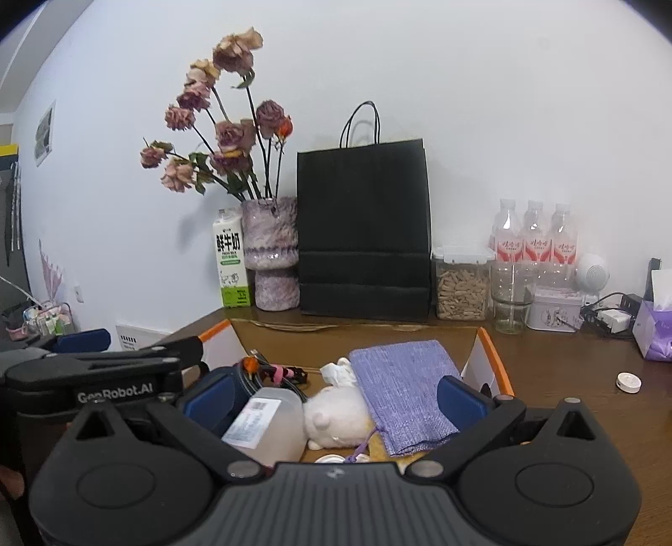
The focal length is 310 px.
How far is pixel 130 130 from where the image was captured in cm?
81.5

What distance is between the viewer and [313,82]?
595 mm

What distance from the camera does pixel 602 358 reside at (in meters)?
0.347

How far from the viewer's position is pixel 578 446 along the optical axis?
0.167ft

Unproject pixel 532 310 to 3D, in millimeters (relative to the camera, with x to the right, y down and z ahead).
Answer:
(346, 13, 477)

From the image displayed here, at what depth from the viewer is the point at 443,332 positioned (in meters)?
0.348

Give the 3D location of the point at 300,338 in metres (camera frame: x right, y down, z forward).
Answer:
(-0.047, 0.045, 0.399)

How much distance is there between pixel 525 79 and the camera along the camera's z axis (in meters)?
0.441

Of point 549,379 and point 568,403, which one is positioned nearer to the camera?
point 568,403

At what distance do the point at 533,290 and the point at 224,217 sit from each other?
2.210 ft

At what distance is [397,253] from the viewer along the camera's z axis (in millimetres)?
547

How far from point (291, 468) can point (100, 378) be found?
0.302 ft

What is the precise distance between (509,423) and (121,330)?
144.0 cm

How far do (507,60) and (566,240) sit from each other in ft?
1.337

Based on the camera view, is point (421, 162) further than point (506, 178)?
No

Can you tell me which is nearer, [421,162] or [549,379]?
[549,379]

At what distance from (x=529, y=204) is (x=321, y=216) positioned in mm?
421

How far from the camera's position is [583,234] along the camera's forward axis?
1.644 feet

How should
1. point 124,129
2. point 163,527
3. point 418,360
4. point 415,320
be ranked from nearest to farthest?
point 163,527, point 418,360, point 415,320, point 124,129

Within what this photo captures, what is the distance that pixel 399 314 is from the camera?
0.574 metres

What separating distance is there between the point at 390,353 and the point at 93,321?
1588 millimetres

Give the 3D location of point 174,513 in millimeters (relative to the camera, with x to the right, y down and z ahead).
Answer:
(-27, 35, 38)

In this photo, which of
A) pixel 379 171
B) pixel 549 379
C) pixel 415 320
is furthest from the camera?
pixel 415 320
